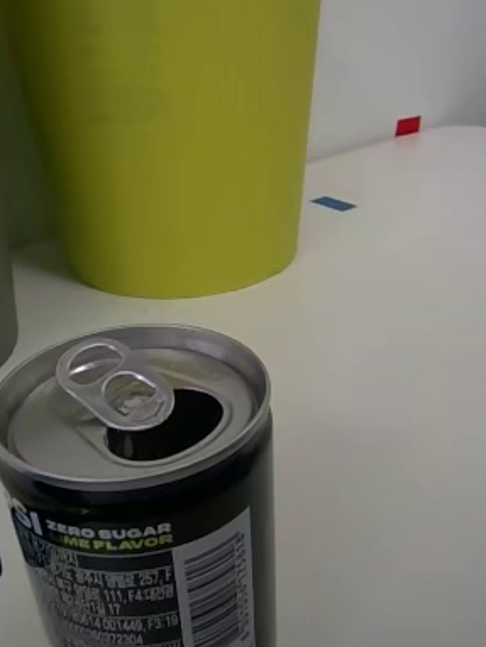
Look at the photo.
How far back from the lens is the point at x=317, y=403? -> 11.8 in
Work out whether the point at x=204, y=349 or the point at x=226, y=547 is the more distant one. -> The point at x=204, y=349
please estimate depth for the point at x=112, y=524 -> 4.1 in
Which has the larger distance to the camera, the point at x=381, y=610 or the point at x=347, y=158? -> The point at x=347, y=158
